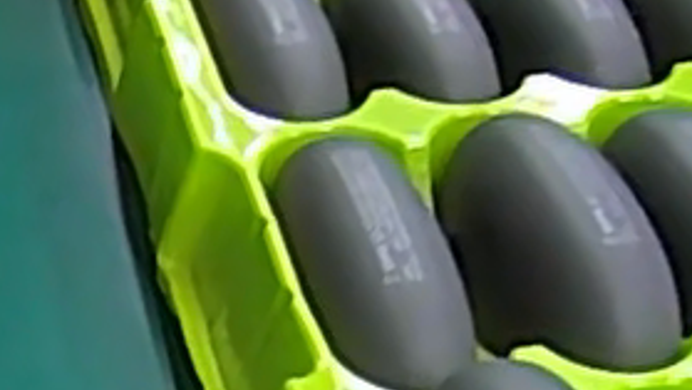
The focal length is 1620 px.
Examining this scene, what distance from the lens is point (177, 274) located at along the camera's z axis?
291 mm

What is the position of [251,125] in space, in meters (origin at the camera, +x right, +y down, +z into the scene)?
(-0.017, -0.013, 0.294)

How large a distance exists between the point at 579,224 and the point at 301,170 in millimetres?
49

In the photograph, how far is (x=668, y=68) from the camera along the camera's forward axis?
1.046 feet

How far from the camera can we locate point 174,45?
313 millimetres

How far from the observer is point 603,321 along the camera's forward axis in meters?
0.265

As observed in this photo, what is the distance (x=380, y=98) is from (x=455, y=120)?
1.4cm

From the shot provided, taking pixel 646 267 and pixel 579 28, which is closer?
pixel 646 267

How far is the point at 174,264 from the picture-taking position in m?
0.292

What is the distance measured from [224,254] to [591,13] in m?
0.090

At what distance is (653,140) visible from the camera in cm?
29.5

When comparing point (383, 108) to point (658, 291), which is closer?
point (658, 291)

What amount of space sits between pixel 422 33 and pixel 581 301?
73 millimetres

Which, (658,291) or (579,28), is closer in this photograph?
(658,291)

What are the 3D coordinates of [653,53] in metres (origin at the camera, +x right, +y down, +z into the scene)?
(0.060, -0.028, 0.325)

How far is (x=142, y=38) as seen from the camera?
32.6 centimetres

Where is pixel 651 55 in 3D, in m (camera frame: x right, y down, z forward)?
(0.059, -0.027, 0.324)

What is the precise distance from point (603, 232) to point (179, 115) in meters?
0.082

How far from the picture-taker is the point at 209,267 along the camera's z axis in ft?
0.943

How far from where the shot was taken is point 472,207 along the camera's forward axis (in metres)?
0.285
